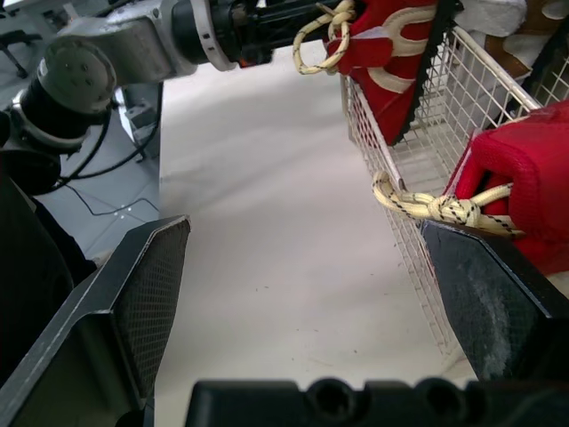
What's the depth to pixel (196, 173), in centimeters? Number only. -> 38.3
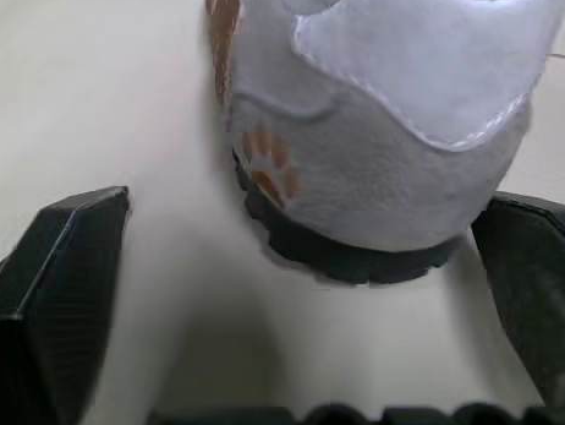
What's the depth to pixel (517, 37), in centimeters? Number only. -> 6.6
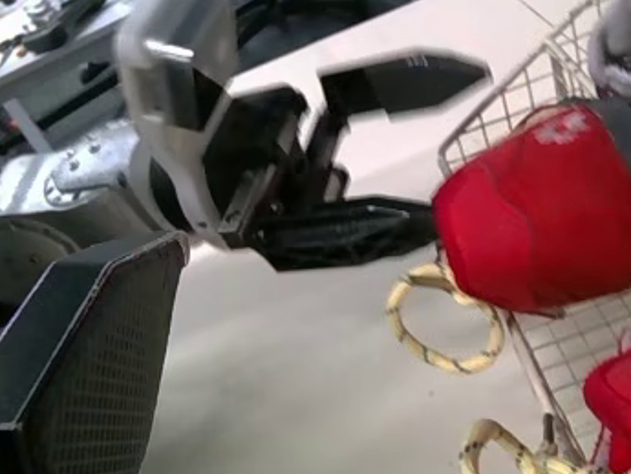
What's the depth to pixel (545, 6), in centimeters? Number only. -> 61.5
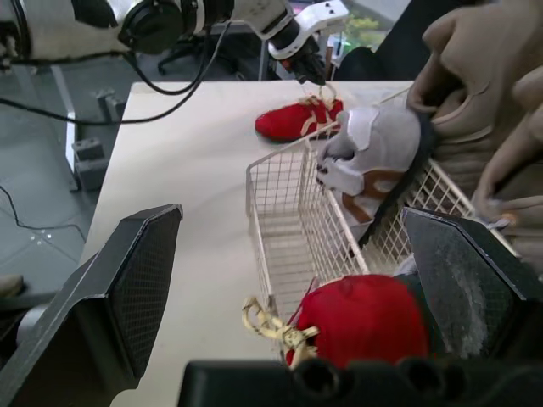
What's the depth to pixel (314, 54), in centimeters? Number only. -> 49.4
